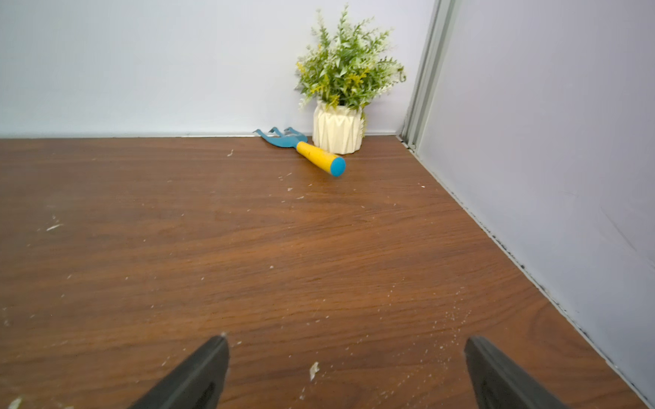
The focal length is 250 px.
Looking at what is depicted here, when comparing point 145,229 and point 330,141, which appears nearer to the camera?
point 145,229

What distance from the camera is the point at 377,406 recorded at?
161 millimetres

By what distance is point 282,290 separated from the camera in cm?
22.4

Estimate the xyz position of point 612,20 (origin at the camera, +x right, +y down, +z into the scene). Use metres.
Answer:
(0.274, -0.166, 0.231)

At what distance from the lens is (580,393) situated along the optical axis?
177 mm

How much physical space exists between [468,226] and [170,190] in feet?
1.278

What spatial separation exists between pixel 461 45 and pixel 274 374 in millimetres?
513

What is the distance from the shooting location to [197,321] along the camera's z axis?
7.69 inches

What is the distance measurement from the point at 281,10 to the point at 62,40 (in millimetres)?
310

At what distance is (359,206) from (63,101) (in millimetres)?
479

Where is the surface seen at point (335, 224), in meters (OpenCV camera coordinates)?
(0.011, 0.023, 0.304)

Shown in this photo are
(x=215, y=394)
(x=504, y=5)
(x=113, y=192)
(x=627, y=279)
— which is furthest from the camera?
(x=504, y=5)

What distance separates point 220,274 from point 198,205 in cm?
11.3

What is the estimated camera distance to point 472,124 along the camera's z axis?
1.335 feet

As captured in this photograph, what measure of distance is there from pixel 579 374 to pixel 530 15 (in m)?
0.373

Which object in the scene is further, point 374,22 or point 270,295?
point 374,22

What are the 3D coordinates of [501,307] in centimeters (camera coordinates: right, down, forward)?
(16.6, 9.1, 23.2)

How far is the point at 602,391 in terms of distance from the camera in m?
0.180

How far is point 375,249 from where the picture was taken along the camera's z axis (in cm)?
27.6

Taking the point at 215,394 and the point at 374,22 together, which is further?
the point at 374,22

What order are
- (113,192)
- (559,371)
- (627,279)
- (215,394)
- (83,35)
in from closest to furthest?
(215,394), (559,371), (627,279), (113,192), (83,35)

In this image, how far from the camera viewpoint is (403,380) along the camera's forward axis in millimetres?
174

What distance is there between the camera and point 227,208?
308 mm
